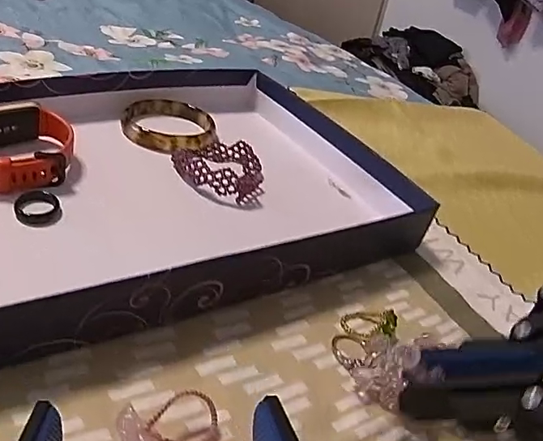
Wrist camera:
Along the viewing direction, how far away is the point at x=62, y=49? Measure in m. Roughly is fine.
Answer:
0.62 metres
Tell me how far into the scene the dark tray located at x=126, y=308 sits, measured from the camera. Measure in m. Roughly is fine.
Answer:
0.17 metres
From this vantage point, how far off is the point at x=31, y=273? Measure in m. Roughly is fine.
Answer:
0.19 metres
